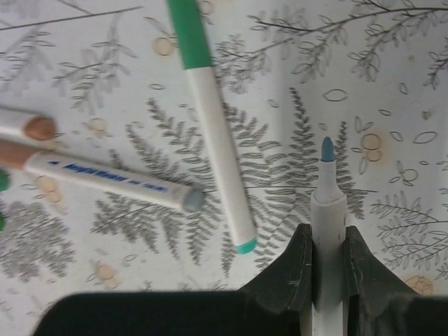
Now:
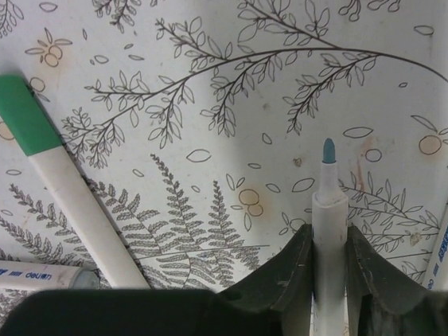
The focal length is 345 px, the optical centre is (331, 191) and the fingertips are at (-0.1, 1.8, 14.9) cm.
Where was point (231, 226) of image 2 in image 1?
[346, 168]
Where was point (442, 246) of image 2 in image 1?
out of view
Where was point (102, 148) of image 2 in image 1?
[246, 75]
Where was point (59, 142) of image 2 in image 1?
[209, 63]
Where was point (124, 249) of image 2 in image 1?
[239, 175]
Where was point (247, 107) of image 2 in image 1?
[394, 56]
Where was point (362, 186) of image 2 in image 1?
out of view
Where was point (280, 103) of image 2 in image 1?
[425, 57]
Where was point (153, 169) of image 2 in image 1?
[289, 101]
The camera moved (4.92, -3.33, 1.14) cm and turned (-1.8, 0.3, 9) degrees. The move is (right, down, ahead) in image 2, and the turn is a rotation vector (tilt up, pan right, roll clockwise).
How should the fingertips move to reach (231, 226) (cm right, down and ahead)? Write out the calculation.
Same point in image 1: (346, 168)
Lens distortion: small
Without the rotation = (346, 168) rotated by (1.8, -0.3, -9) degrees = (340, 155)
Shift in x = 340 - 231 = 109 px
Pixels from centre = 340 - 331 = 9 px
Depth = (focal length * move right - pixels from centre * move ahead) / shift = (345 * 4.92 - 9 * 1.14) / 109 = (1697.4 - 10.26) / 109 = 1687.14 / 109 = 15.5 cm
Right of the camera = (x - centre x) * depth / focal length = (231 - 331) * 15.5 / 345 = -4.5 cm
Down from the camera = (y - centre y) * depth / focal length = (226 - 191) * 15.5 / 345 = 1.6 cm
Offset = (right, down, depth) - fingertips = (-4.5, 1.6, 15.5) - (-0.1, 1.8, 14.9) = (-4.4, -0.2, 0.6) cm
Would closing now pinch that exact spot? maybe
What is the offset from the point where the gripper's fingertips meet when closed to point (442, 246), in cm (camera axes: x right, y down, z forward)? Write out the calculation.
Same point in image 1: out of view, so can't triangulate
Depth by eye ~ 14.3 cm
Right of the camera = (x - centre x) * depth / focal length = (442 - 331) * 14.3 / 345 = 4.6 cm
Down from the camera = (y - centre y) * depth / focal length = (246 - 191) * 14.3 / 345 = 2.3 cm
Offset = (right, down, depth) - fingertips = (4.6, 2.3, 14.3) - (-0.1, 1.8, 14.9) = (4.7, 0.5, -0.6) cm
Would closing now pinch that exact spot? maybe
